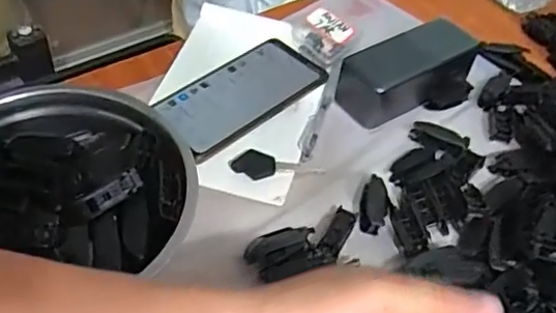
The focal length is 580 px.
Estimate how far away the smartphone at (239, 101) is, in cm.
53.3
